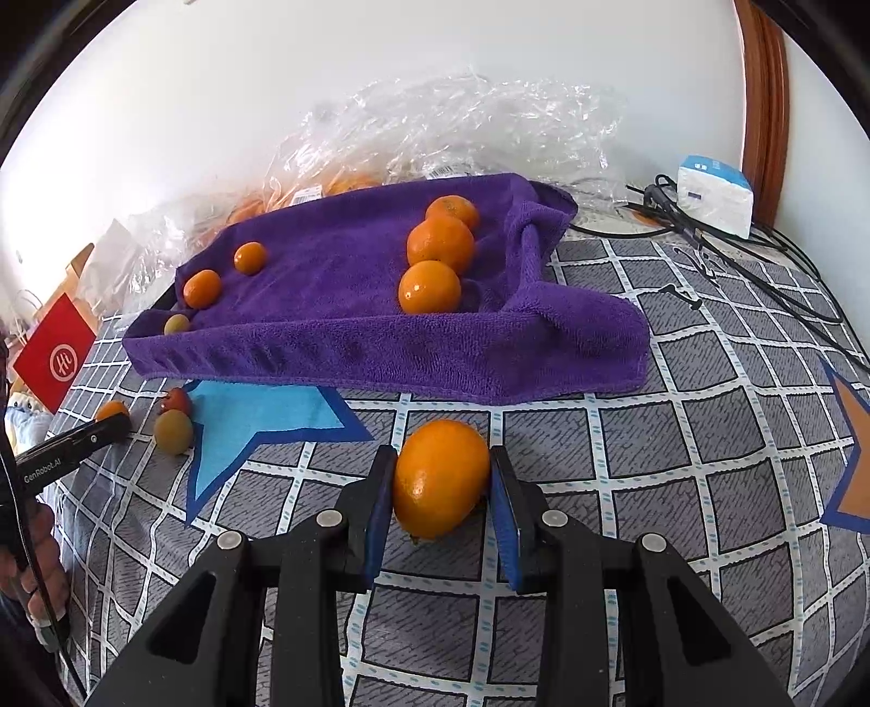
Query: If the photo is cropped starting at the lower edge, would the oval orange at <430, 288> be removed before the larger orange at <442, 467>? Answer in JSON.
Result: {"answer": "no"}
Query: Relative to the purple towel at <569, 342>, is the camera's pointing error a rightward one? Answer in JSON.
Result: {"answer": "no"}
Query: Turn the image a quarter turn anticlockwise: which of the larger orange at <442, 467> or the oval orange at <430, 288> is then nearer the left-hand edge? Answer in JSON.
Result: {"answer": "the oval orange"}
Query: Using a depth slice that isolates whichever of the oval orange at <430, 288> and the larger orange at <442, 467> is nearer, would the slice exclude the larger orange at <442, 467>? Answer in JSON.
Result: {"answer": "no"}
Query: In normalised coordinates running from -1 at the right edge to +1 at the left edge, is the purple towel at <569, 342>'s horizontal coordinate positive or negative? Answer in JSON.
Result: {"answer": "negative"}
